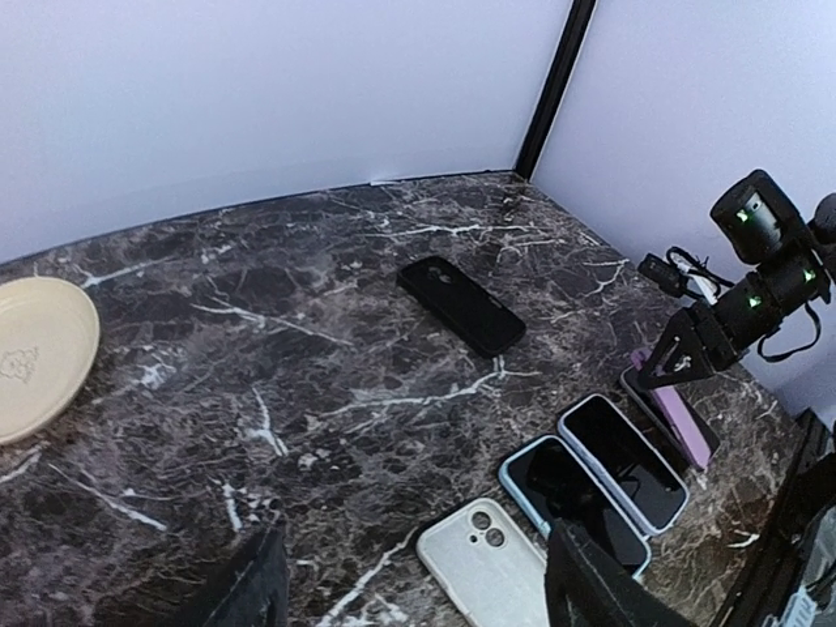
If the bare black phone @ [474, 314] were reflected across the gripper in the camera view, which side of the gripper would it end up on, left or right? Left
Annotating this image, I draw a line starting at the gripper and ending at the bare black phone. Does it head right or left? Right
